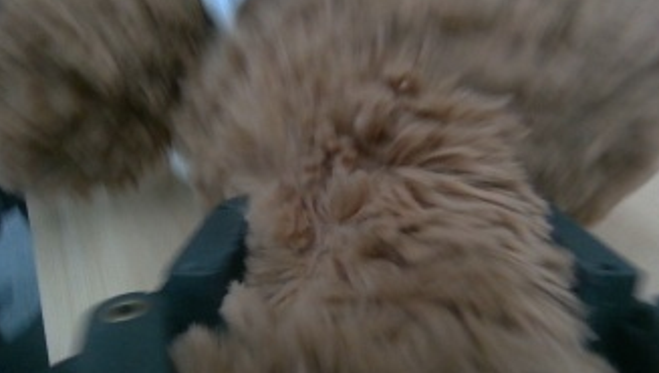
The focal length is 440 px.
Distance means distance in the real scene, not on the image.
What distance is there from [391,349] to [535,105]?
5.7 centimetres

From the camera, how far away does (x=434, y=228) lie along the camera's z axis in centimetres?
7.4

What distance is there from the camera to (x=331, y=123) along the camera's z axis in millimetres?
84

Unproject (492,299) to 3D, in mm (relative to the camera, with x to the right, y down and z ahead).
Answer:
(25, 17, 66)

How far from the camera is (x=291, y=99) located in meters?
0.087

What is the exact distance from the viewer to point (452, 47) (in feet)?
0.273

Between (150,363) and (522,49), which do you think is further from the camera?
(522,49)

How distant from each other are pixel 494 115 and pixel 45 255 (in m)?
0.291

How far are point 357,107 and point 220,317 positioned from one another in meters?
0.045

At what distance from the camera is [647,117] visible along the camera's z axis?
9.3cm

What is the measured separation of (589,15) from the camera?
86mm

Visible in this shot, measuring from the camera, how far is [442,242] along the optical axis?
7.2cm

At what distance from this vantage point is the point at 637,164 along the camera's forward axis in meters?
0.101

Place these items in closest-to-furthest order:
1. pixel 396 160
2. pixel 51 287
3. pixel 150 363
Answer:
pixel 150 363 → pixel 396 160 → pixel 51 287

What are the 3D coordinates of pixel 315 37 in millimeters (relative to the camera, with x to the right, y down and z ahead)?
(-3, -29, 86)

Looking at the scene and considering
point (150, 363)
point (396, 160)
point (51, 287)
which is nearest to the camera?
point (150, 363)

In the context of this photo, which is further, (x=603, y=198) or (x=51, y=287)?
(x=51, y=287)

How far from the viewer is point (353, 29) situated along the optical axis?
3.31 inches

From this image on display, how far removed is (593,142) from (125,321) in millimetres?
97

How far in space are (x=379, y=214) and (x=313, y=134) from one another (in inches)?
0.81

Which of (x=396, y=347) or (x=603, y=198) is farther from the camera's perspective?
(x=603, y=198)

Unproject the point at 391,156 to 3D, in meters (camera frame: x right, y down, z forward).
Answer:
(0.012, -0.006, 0.082)
